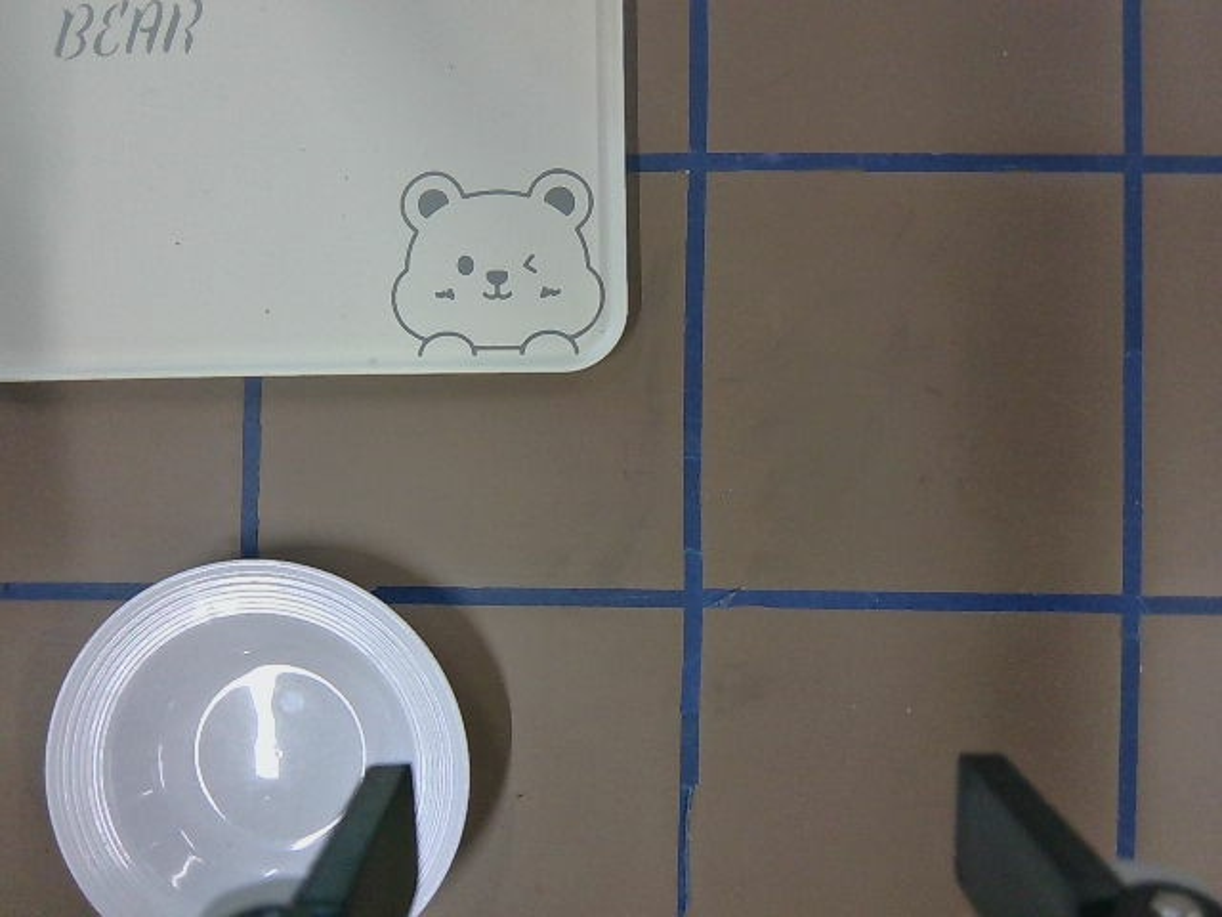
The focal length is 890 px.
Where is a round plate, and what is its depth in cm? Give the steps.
Location: (226, 711)
Edges: (48, 740), (464, 737)
Apparent size = √((464 - 48)² + (740 - 737)²) = 416 px
Physical size ≈ 22.0 cm
Depth = focal length × physical size / apparent size = 890 × 22.0 / 416 = 47.1 cm
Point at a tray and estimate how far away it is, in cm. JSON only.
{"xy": [277, 186], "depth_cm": 49.0}
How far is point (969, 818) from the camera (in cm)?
14.2
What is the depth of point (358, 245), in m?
0.49
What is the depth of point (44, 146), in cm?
49.3
